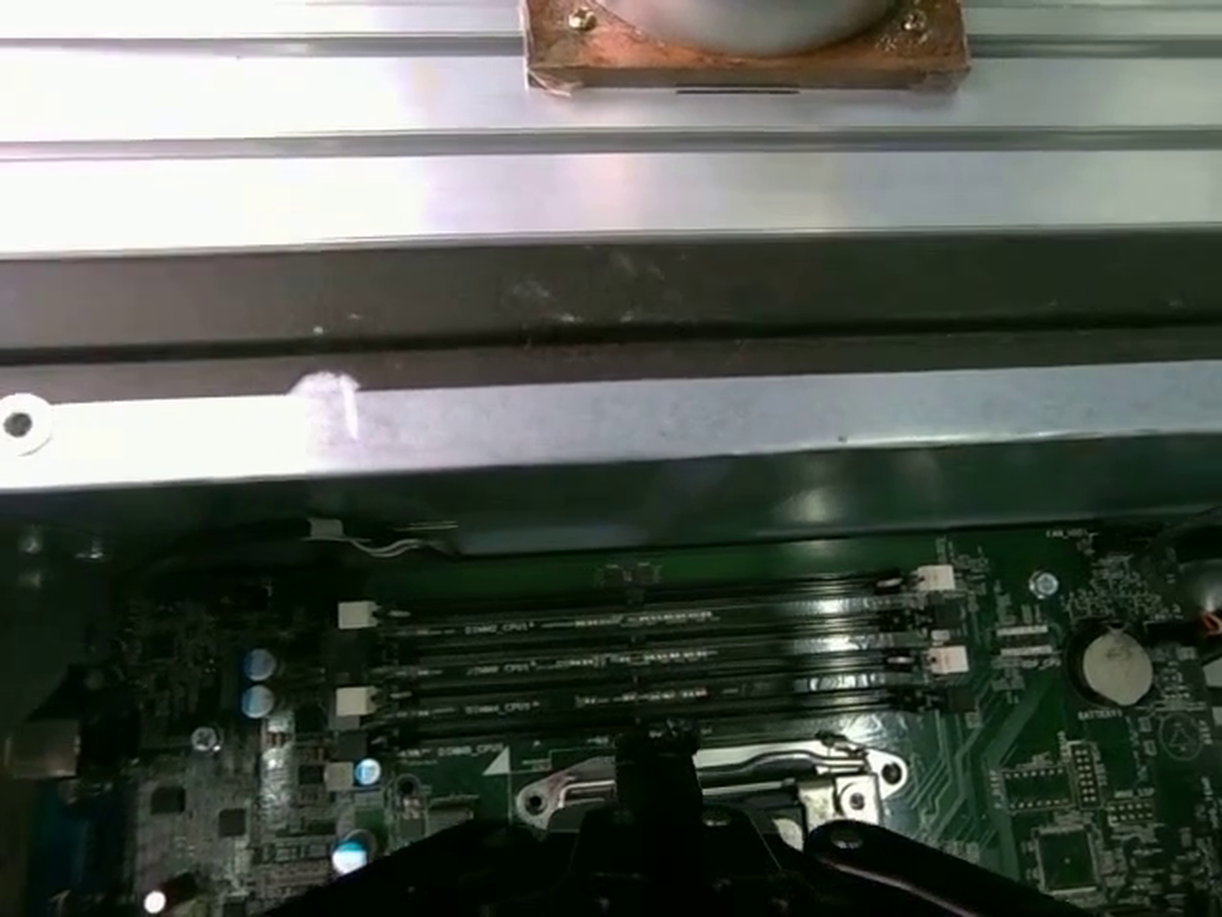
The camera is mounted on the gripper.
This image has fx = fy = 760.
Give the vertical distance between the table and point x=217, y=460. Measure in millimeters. 162
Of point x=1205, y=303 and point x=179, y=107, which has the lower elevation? point x=179, y=107
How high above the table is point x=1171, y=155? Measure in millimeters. 0
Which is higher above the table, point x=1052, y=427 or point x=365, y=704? point x=1052, y=427
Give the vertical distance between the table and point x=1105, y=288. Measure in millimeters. 165
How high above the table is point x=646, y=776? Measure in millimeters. 85
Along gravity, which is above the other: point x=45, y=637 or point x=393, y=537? point x=45, y=637
